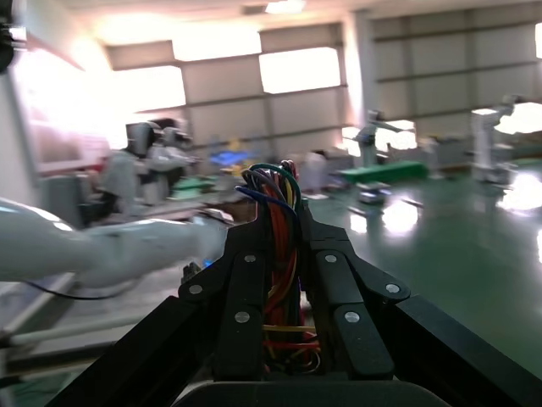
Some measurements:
Input: The spot at pixel column 384, row 106 — depth?
Output: approximately 7.47 m
Input: The spot at pixel column 460, row 143 — depth?
Output: approximately 7.45 m
Input: The spot at pixel column 296, row 71 — depth?
Output: approximately 7.29 m
